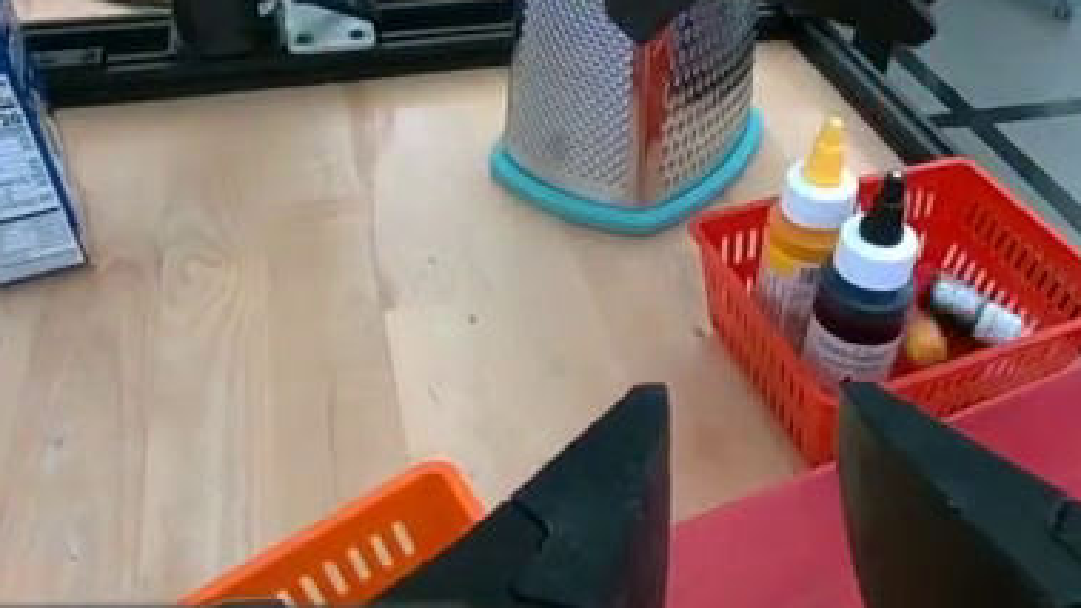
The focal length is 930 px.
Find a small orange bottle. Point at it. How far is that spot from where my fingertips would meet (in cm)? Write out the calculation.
Where the fingertips would meet: at (751, 419), depth ≈ 10.9 cm
Small orange bottle: at (811, 212), depth ≈ 34.3 cm
Ahead = object depth - fingertip depth = 34.3 - 10.9 = 23.4 cm
Right of the fingertips ≈ 4.5 cm
Down from the fingertips ≈ -3.7 cm
Total distance = √(ahead² + right² + down²) = √(23.4² + 4.5² + (-3.7)²) = 24.1 cm
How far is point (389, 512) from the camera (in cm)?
26.5
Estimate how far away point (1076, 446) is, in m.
0.358
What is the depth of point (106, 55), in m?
0.526
